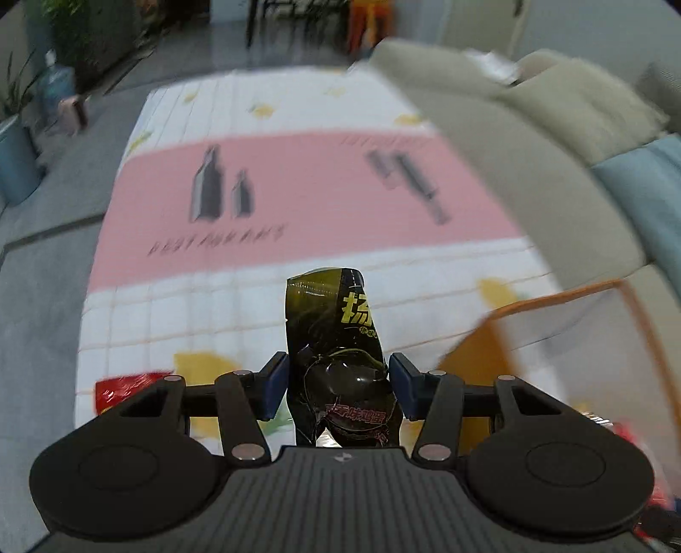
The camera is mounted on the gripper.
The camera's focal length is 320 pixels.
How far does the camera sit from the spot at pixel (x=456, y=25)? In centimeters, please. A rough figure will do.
around 172cm

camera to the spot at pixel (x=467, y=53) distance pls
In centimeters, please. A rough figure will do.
around 88cm

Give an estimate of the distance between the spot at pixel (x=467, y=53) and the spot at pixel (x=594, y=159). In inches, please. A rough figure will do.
around 26in

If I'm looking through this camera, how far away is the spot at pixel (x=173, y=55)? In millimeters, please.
around 2071mm

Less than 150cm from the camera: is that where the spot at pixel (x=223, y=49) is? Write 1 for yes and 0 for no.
0

